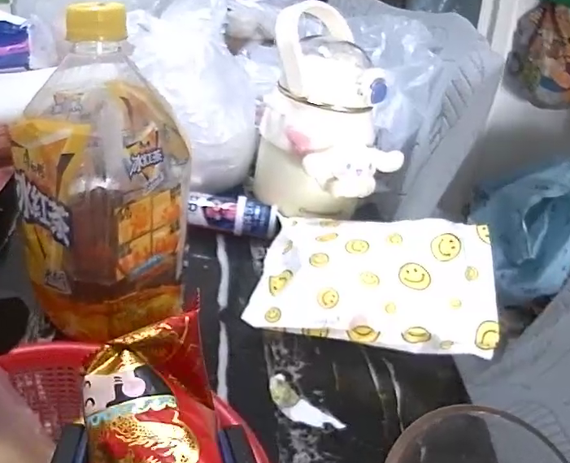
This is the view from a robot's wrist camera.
Question: Need depth of the surface at (115, 240) from the camera. Use cm.
Answer: Maybe 23 cm.

Question: How far away from the viewer does the surface at (316, 78) sit? Use cm.
Answer: 38 cm or so.

Question: Tell me how far into the scene the surface at (186, 287) sits, measured from the camera. Use cm.
Answer: It's about 36 cm away.

Question: Depth of the surface at (5, 175) from the viewer? Use cm.
Answer: Roughly 41 cm from the viewpoint.

Question: From where this photo was taken, how far away is the surface at (281, 193)? Use cm.
Answer: Roughly 42 cm from the viewpoint.

